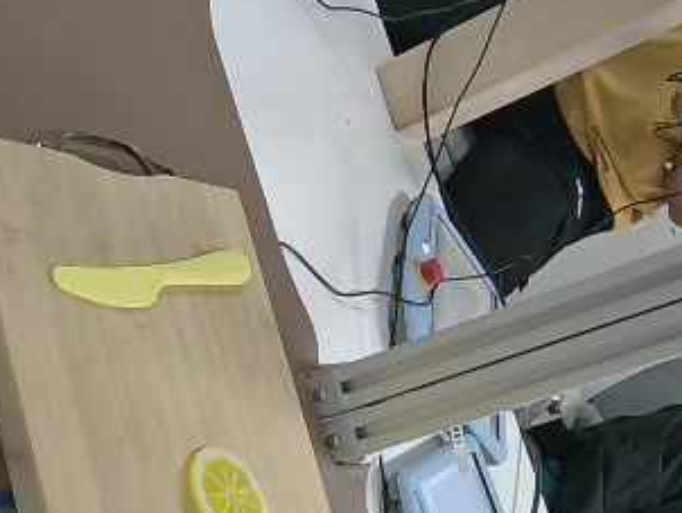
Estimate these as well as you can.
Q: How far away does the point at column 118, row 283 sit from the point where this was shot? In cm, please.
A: Somewhere near 54.1 centimeters.
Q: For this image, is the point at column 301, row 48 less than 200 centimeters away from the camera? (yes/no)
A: Yes.
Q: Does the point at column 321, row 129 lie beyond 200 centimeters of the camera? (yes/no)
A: No.
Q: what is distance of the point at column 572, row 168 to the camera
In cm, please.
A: I'd estimate 165.2 centimeters.
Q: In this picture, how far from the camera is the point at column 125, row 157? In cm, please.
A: Estimated at 62.2 centimeters.
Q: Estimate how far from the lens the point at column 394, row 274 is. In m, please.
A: It's 1.192 meters away.
